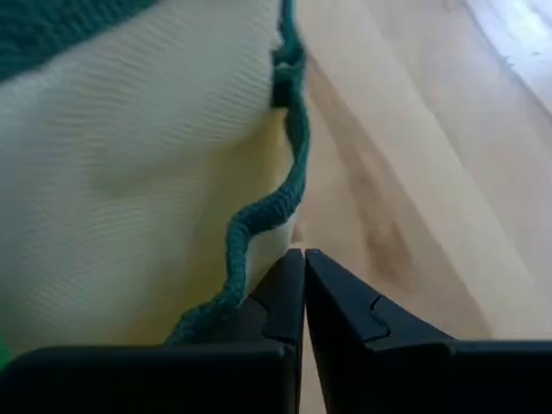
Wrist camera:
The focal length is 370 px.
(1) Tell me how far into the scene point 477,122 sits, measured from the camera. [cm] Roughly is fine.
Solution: About 19 centimetres.
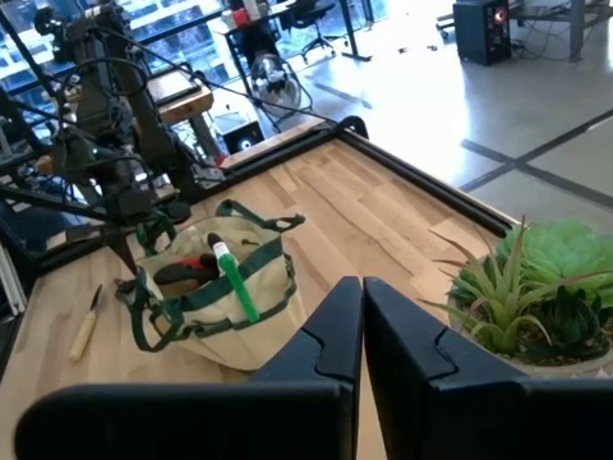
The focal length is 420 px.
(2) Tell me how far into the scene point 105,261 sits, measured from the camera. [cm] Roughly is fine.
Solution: About 86 centimetres.
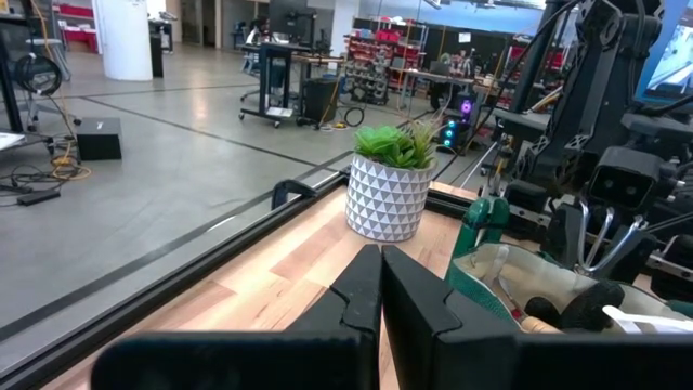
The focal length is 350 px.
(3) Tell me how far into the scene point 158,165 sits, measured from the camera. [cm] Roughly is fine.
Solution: About 280 centimetres.
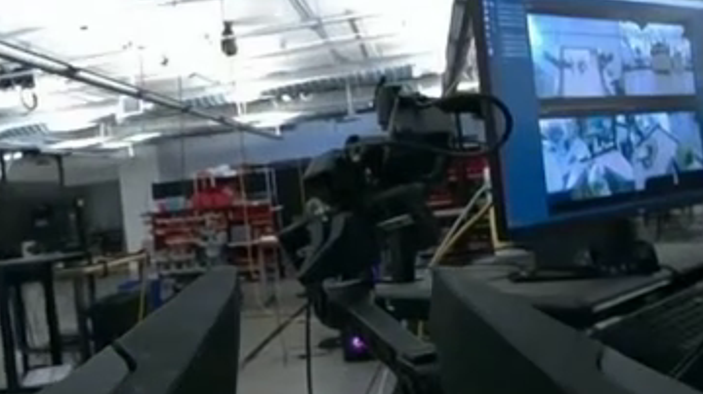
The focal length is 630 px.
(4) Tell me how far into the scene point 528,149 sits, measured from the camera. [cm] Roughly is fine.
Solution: About 101 centimetres.
